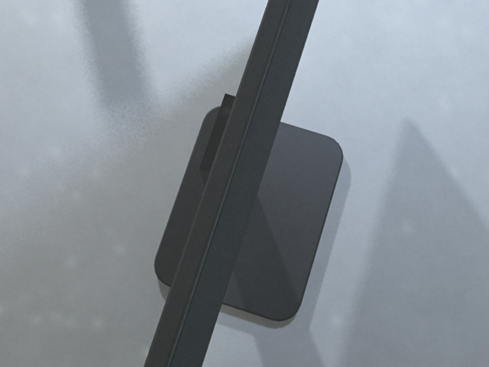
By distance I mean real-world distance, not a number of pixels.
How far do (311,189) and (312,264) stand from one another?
8.5cm

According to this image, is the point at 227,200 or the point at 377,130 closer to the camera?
the point at 227,200

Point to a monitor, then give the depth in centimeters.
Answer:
(276,210), 63.5 centimeters

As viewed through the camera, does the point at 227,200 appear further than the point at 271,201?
No

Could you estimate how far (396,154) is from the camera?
0.659 metres

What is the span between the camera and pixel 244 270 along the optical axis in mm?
622

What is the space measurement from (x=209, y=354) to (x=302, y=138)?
0.265 metres

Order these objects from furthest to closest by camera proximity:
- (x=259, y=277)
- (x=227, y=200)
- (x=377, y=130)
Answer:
(x=377, y=130) > (x=259, y=277) > (x=227, y=200)

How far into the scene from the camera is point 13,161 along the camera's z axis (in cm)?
65.6

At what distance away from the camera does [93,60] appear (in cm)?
68.2

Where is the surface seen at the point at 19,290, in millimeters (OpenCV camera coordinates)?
(-252, 119, 626)

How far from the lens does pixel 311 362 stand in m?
0.611

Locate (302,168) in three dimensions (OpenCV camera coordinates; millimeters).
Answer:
(66, -17, 645)

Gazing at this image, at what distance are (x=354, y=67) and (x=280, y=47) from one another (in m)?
0.451

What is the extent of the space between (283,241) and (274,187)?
2.47 inches

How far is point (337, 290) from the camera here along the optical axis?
0.627 meters

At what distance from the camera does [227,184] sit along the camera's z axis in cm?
21.3

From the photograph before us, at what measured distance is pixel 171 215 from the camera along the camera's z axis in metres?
0.634
